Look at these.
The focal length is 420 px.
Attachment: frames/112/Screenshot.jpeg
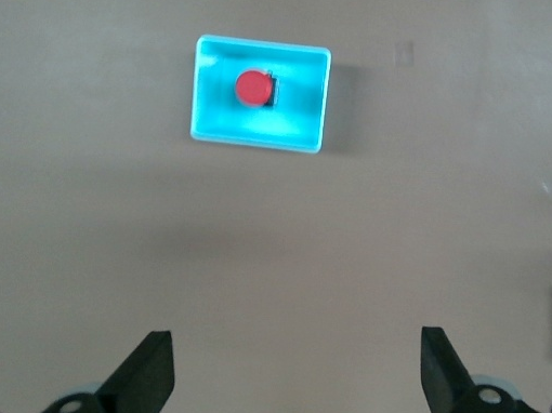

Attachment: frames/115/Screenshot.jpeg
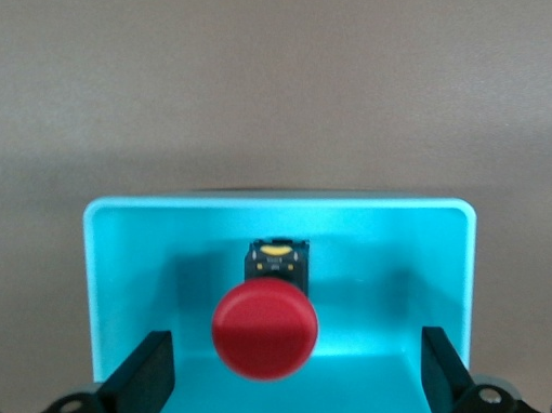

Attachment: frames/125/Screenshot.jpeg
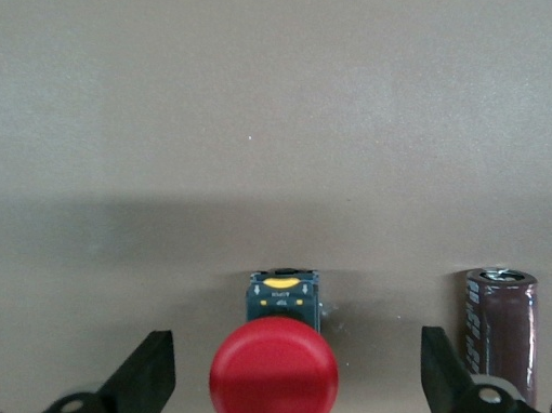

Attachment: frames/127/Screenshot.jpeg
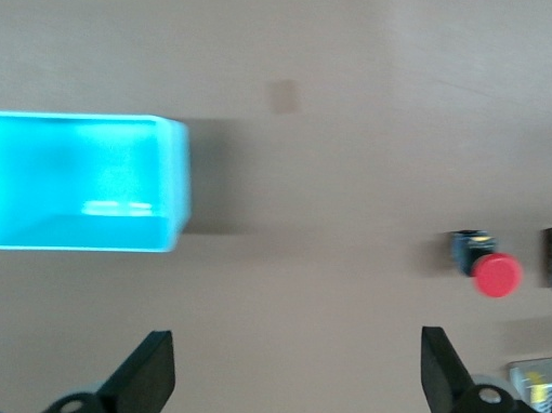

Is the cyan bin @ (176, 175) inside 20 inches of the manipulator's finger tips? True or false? True
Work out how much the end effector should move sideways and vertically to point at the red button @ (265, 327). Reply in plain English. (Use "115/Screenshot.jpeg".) The horizontal and vertical correction to target the red button @ (265, 327) is 0.4 inches left and 0.5 inches up.
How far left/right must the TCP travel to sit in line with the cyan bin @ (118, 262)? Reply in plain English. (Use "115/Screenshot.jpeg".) The left-right offset of the cyan bin @ (118, 262) with respect to the end effector is 2.8 inches left.
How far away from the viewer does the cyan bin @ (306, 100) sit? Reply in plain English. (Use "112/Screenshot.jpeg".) The picture puts the cyan bin @ (306, 100) at a depth of 20.3 inches.
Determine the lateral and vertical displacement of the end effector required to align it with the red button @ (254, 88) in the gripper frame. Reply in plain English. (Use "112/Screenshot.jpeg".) The lateral and vertical move bringing the gripper in line with the red button @ (254, 88) is 2.5 inches left and 5.2 inches up.
